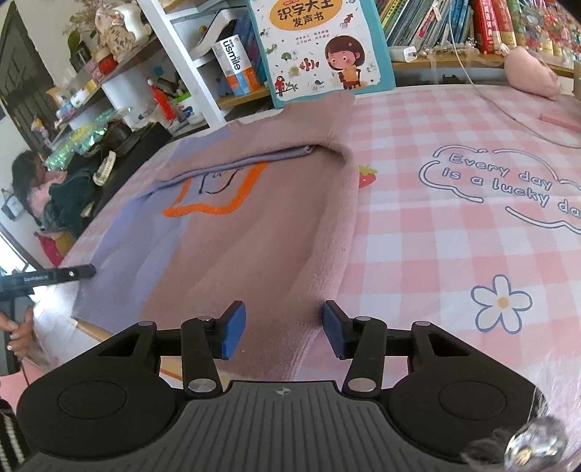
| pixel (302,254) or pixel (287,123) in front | pixel (302,254) |
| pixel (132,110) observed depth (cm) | 77.6 |
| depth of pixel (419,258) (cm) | 16.9 |
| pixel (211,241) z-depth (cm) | 25.9 |
